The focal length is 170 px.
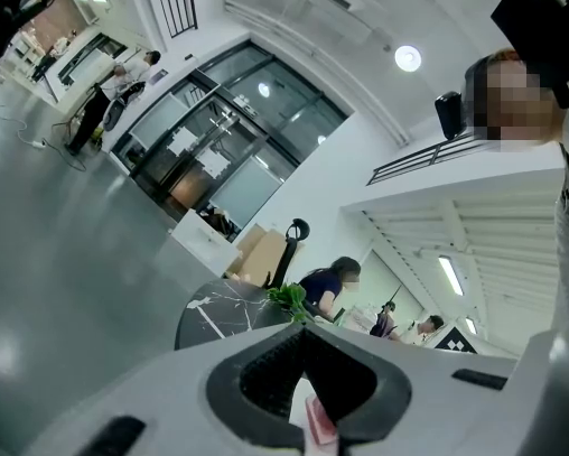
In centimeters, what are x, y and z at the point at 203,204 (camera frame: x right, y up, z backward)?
(-160.6, 47.5, -322.0)

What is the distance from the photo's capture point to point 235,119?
130.54 inches

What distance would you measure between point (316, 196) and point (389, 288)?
9.944 ft

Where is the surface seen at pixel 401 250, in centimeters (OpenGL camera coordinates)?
(272.9, -49.8, -338.8)

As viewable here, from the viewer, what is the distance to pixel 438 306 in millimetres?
3749

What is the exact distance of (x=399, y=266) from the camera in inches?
143.46

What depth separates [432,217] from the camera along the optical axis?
1.97 m

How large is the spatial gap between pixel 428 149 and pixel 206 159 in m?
4.10

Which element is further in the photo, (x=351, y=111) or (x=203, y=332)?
(x=351, y=111)

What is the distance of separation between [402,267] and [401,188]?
2759 mm

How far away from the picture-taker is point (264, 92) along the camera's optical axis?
349.9 cm

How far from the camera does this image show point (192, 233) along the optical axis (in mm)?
2496

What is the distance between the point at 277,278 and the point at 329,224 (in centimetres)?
237.0

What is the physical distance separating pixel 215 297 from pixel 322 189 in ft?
10.55

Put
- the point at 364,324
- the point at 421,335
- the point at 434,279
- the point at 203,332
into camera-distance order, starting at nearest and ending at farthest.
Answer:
the point at 203,332 < the point at 364,324 < the point at 421,335 < the point at 434,279

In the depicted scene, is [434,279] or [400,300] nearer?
[434,279]

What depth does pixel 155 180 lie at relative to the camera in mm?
3022

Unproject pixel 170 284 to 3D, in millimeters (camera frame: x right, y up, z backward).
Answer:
(-1104, -519, -1435)

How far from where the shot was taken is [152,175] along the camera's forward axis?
9.871 feet

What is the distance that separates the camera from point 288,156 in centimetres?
353.4

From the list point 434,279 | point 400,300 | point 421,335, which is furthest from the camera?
point 400,300

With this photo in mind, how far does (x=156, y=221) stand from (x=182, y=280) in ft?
4.49

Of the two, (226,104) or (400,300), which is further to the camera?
(400,300)
